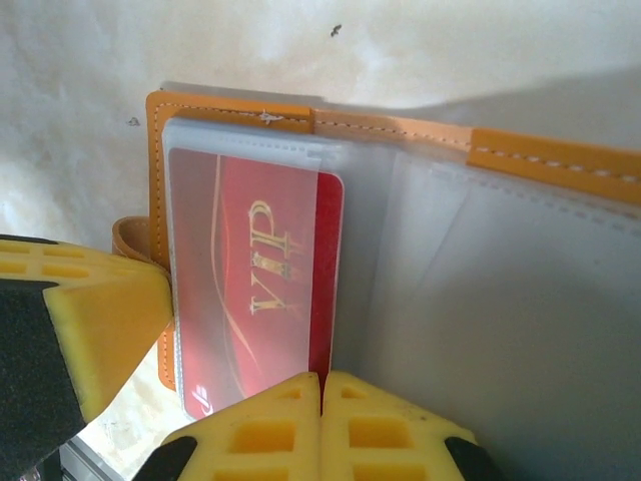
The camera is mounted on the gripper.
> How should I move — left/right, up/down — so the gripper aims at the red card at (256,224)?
left by 1.5 centimeters, up by 3.7 centimeters
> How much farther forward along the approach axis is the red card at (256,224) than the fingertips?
1.5 centimeters
